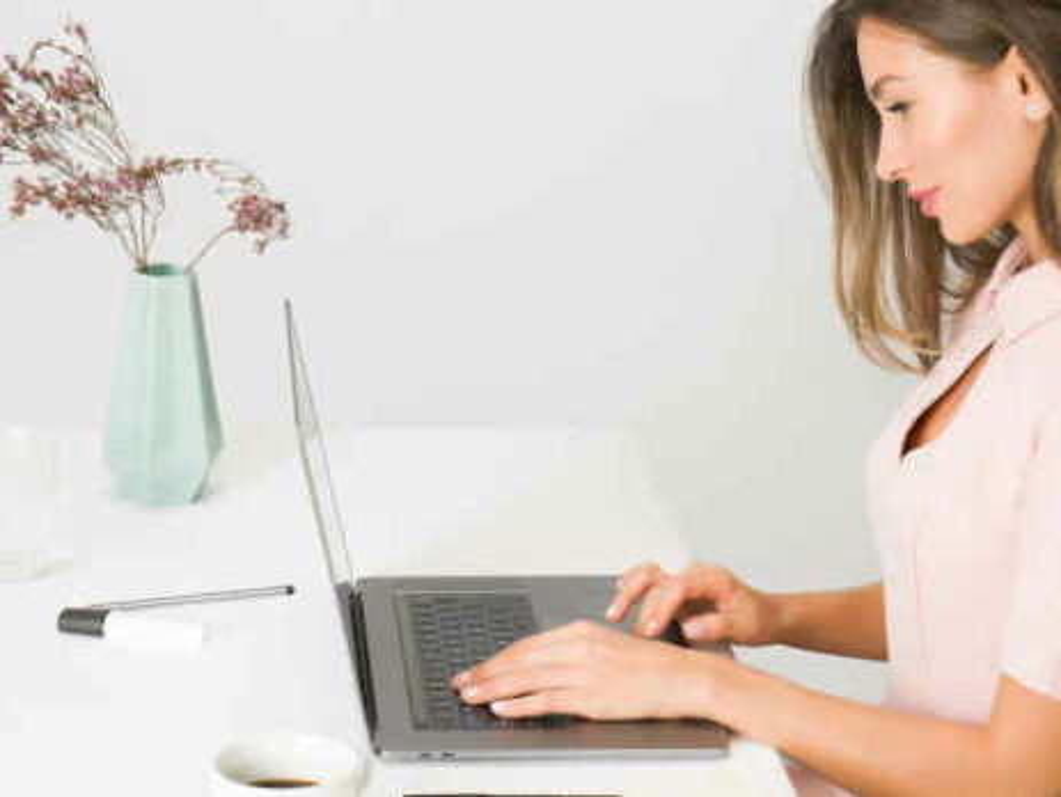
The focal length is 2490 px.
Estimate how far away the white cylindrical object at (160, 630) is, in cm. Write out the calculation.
Opposite edges: (102, 627), (206, 639)
Actual span ≈ 7.5 cm
Apparent span = √((206 − 102)² + (639 − 627)²) = 105 px
Distance from the camera = focal length × actual span / apparent span = 2490 × 7.5 / 105 = 177.9 cm
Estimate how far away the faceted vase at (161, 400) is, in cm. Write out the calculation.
Opposite edges: (163, 263), (161, 506)
Actual span ≈ 20.3 cm
Apparent span = √((163 − 161)² + (506 − 263)²) = 243 px
Distance from the camera = focal length × actual span / apparent span = 2490 × 20.3 / 243 = 208.0 cm
